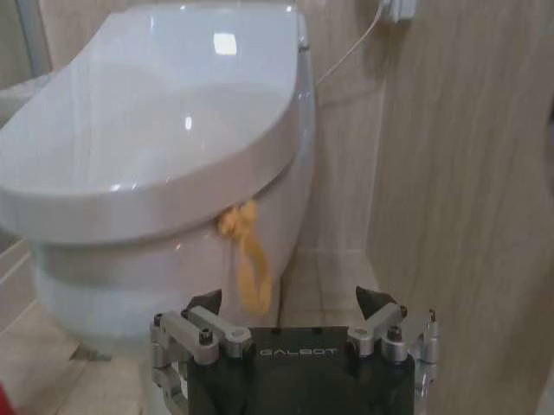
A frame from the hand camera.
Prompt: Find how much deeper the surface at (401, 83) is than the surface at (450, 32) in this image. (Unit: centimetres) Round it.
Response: 22 cm

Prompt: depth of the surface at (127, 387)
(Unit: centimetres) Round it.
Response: 58 cm

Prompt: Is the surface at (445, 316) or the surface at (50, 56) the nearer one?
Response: the surface at (445, 316)

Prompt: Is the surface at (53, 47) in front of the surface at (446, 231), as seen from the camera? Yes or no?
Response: no

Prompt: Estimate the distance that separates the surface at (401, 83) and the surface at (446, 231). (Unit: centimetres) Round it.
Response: 37 cm

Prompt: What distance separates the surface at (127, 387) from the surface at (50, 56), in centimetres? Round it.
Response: 77 cm

